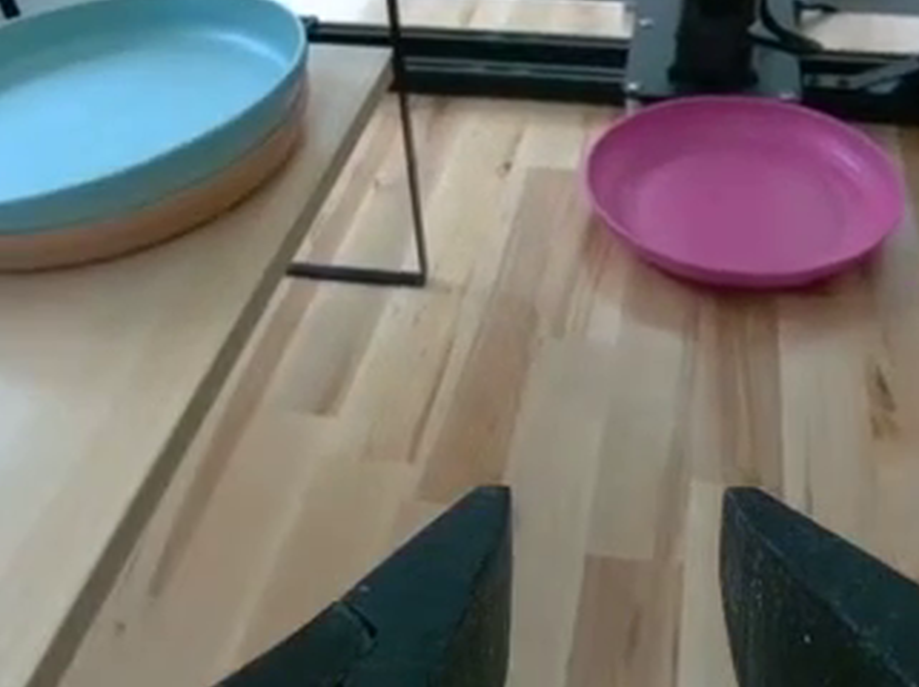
How far should I advance the hand so its fingertips are level with the beige-coloured plate at (x=115, y=239)? No need to be exact. Spell it out. -> Twenty-two centimetres
Exercise: find the lateral displacement from the fingertips to the beige-coloured plate at (x=115, y=239). No need to be exact. Spell it out. -> Sixteen centimetres left
